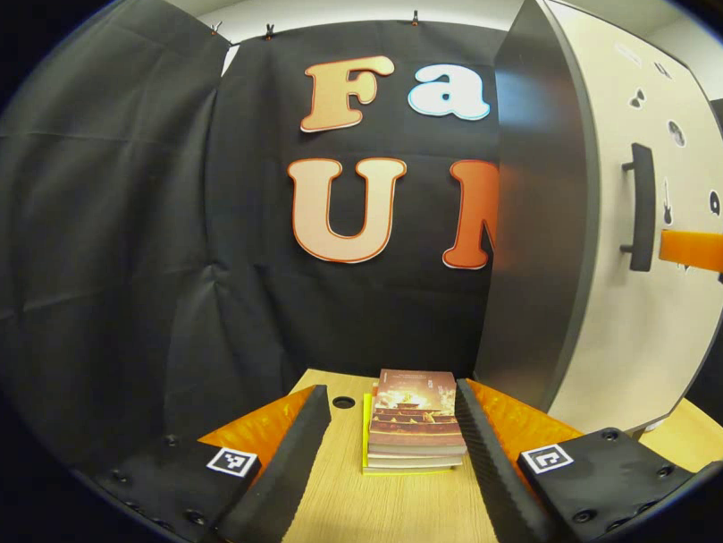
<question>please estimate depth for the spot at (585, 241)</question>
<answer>215 millimetres from the camera.</answer>
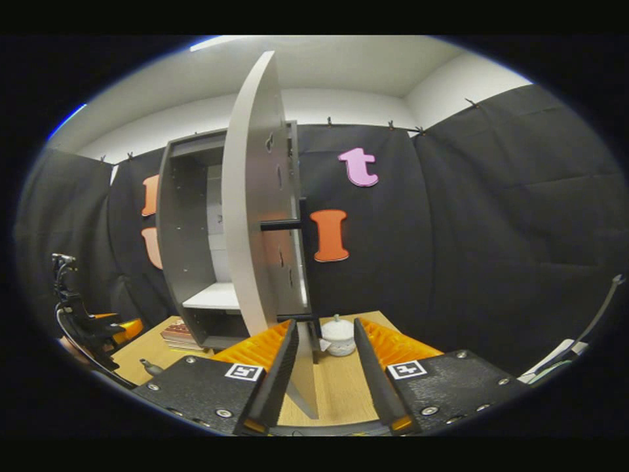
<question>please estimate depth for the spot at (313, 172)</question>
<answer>965 millimetres from the camera.</answer>
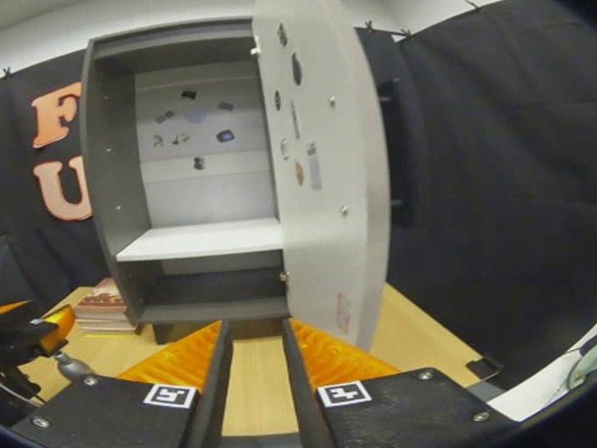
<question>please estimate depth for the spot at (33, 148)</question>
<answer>600 millimetres from the camera.</answer>
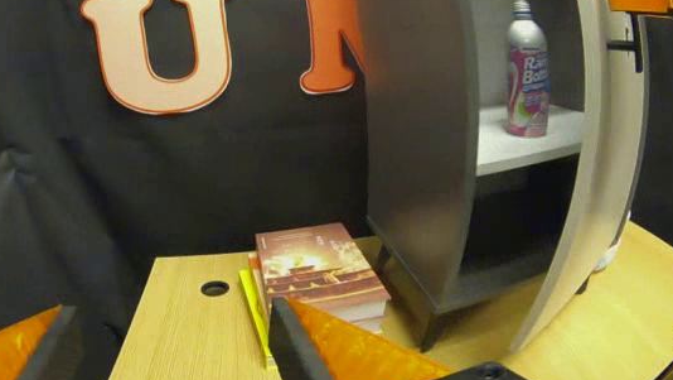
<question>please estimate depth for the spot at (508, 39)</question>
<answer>481 millimetres from the camera.</answer>
